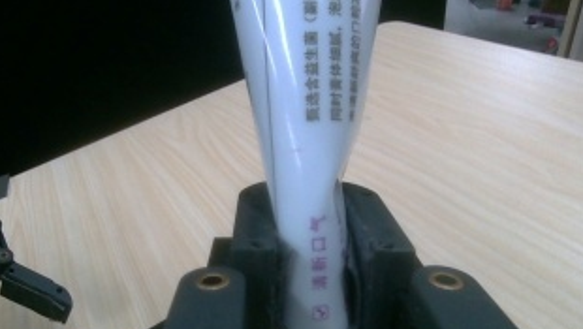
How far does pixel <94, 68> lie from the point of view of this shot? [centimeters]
I'd estimate 54.7 cm.
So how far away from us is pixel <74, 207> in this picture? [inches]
About 13.8 in from the camera.
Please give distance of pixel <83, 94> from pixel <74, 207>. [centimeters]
25.9 cm or so.
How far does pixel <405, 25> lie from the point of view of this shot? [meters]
Somewhere near 0.567 m.
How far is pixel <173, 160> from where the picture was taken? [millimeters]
That's 386 mm.
